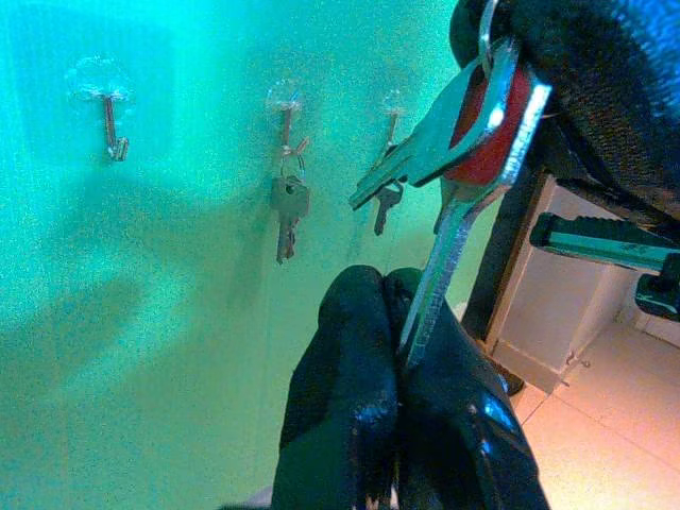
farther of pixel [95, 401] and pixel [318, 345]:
pixel [95, 401]
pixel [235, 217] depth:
232 mm
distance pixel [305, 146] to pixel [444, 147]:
185 mm
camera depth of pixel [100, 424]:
222 mm
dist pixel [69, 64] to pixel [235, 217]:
100 mm
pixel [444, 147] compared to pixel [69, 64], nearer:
pixel [444, 147]
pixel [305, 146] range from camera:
246 mm
